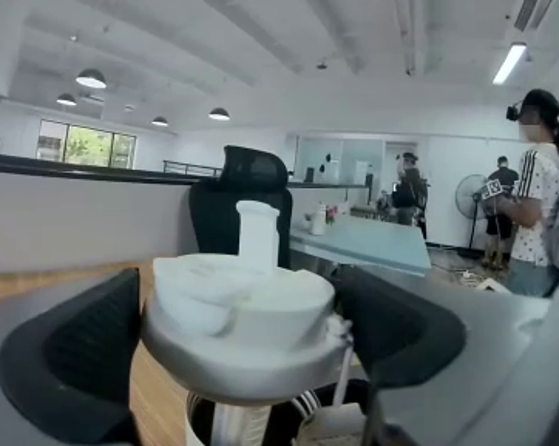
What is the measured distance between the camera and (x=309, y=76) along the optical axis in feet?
16.904

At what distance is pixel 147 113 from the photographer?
508.9 centimetres

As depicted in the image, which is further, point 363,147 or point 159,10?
point 363,147

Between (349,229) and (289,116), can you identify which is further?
(289,116)

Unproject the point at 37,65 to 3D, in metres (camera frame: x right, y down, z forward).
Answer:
(-6.198, -3.629, 3.105)

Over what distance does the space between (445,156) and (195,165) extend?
581.1cm

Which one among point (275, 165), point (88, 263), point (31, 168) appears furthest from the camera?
point (275, 165)

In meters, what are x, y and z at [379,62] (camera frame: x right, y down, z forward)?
(2.320, -3.343, 4.156)

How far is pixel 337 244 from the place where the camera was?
3.937 ft

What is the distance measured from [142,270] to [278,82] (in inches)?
245.99

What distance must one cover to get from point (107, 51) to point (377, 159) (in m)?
6.757

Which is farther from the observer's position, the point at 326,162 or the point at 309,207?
the point at 326,162

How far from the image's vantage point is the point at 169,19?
2.920 metres

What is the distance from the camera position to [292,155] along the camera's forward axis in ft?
18.228

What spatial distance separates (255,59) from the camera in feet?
15.079

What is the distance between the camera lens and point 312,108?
5.316 metres

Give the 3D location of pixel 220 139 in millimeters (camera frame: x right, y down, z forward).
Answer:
(-1550, -2157, 5668)

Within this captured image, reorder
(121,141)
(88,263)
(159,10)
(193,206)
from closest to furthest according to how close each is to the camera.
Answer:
(88,263)
(193,206)
(159,10)
(121,141)

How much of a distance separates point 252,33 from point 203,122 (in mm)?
3004

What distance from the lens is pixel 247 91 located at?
5.853 m

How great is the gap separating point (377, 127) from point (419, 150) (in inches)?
40.62

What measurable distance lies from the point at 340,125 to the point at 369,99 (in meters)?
0.916

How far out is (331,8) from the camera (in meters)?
2.637
